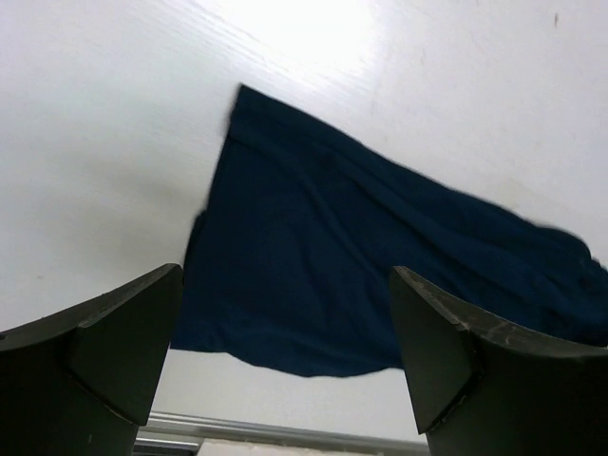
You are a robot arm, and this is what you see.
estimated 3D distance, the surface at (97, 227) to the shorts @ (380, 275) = 27.9 centimeters.
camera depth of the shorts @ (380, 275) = 40.3 centimeters.
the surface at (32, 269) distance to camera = 31.4 centimeters.
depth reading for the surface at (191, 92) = 29.5 centimeters.
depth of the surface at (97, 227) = 31.5 centimeters.
